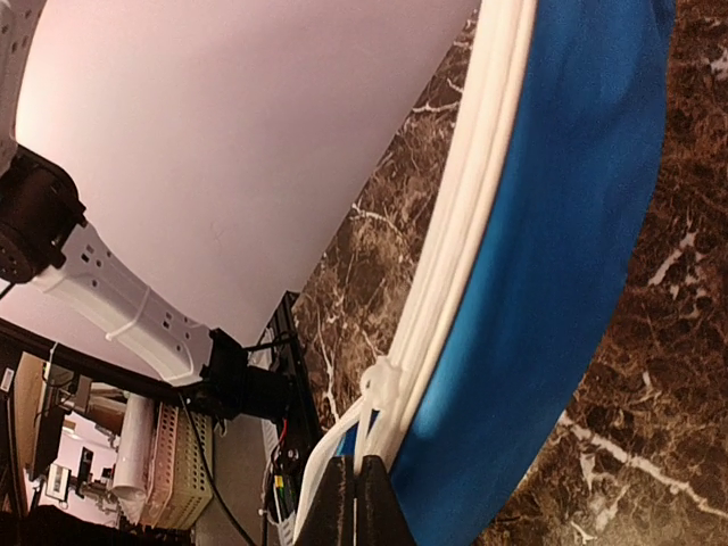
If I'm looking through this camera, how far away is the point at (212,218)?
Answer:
It's roughly 55.7 cm from the lens.
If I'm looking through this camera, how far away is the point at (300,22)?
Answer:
It's roughly 46.1 cm from the lens.
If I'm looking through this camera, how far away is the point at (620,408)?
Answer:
It's roughly 16.2 cm from the lens.
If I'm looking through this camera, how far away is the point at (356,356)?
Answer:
It's roughly 39.9 cm from the lens.
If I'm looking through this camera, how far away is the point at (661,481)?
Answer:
It's roughly 12.6 cm from the lens.
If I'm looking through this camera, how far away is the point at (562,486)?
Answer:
It's roughly 17.0 cm from the lens.
